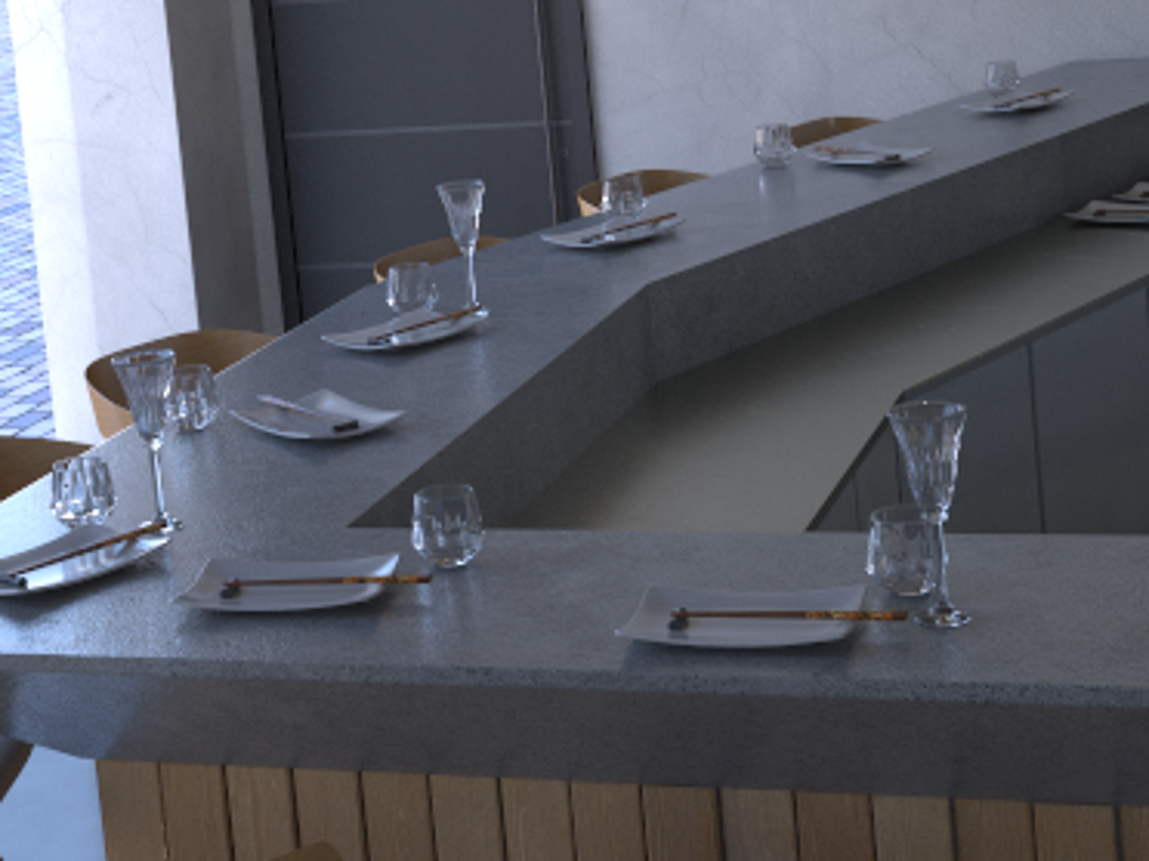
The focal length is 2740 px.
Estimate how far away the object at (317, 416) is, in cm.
405.1
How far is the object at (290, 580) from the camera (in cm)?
319.8
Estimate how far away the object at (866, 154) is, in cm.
599.4
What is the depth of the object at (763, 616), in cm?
290.9
